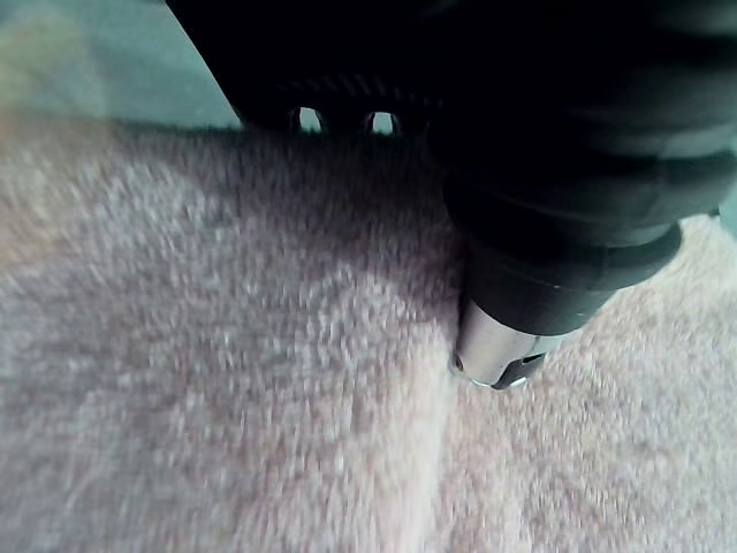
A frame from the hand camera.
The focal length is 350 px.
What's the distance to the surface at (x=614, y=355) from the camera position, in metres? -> Roughly 0.106 metres from the viewpoint.
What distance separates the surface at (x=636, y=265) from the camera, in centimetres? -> Estimated at 7.0 centimetres.
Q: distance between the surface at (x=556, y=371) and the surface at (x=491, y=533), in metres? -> 0.047 metres or so.
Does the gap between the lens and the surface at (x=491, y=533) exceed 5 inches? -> No
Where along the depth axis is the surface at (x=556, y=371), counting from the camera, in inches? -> 4.1 inches from the camera.
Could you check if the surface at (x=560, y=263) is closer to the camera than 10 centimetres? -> Yes
